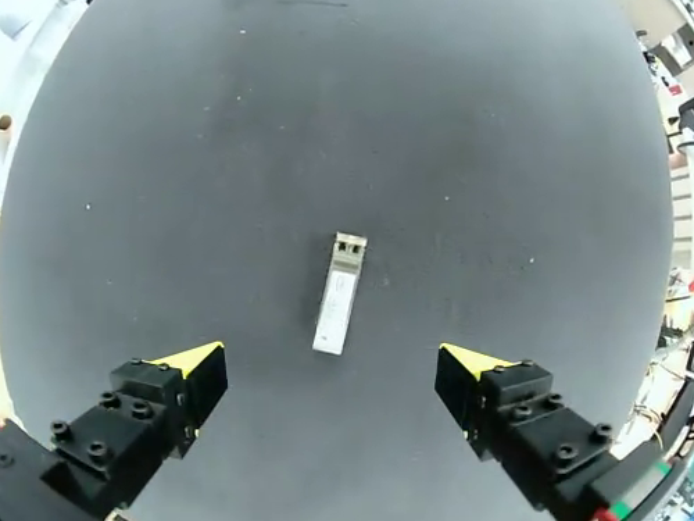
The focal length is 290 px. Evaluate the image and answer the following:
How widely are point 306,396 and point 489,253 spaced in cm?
12.1

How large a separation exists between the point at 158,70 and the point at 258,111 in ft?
0.31

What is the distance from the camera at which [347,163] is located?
0.458 ft

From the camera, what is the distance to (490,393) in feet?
0.23

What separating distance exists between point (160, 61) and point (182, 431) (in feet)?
0.72

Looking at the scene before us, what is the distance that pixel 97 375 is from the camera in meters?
0.14

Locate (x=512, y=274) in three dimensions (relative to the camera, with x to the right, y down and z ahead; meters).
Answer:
(0.090, 0.009, 0.141)

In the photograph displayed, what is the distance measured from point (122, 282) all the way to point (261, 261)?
3.69 inches

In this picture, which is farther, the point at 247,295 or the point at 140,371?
the point at 247,295

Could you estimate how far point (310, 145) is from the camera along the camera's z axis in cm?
13.9

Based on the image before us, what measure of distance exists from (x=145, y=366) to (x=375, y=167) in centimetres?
13.0

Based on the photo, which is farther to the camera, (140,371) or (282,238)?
(282,238)

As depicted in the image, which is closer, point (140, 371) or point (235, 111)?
point (140, 371)

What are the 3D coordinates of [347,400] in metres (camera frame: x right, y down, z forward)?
(0.001, 0.073, 0.140)

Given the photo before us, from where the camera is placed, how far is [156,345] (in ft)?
0.45

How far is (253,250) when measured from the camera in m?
0.14

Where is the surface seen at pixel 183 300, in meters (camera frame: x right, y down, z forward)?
(-0.087, 0.023, 0.139)

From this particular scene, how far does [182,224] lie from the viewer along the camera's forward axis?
13.9 centimetres

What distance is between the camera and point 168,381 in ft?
0.21

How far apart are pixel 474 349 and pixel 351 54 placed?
0.18m

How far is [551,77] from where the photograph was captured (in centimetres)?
14.0
